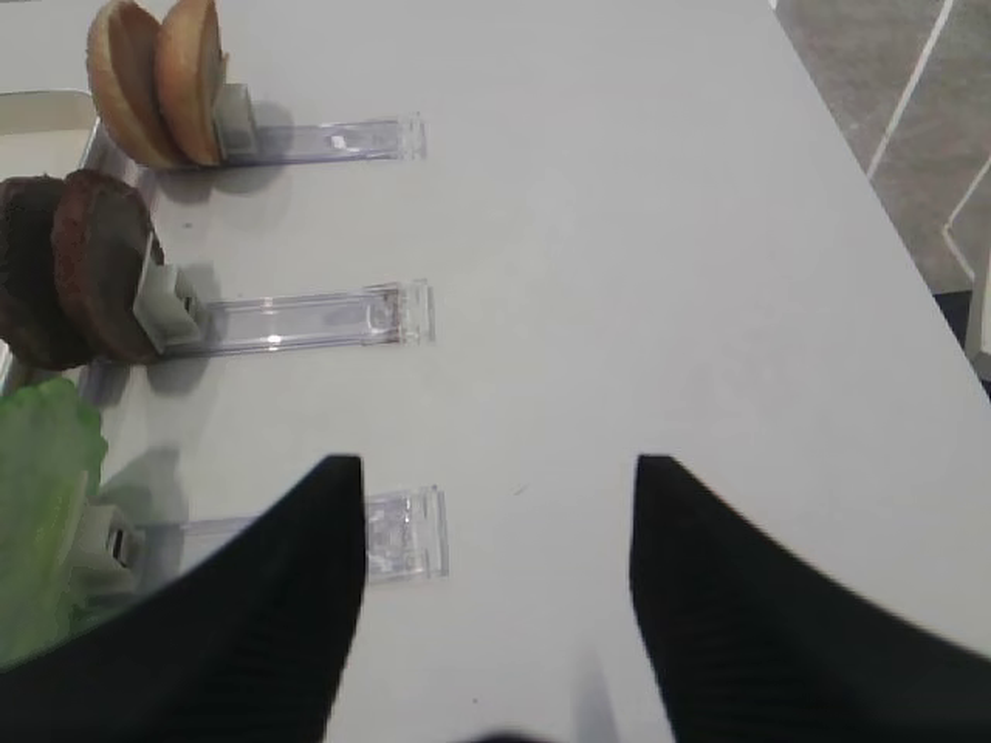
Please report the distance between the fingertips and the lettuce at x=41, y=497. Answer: Around 21.4 cm.
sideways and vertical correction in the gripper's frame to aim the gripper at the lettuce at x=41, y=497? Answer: Left by 15.8 cm, then down by 7.7 cm.
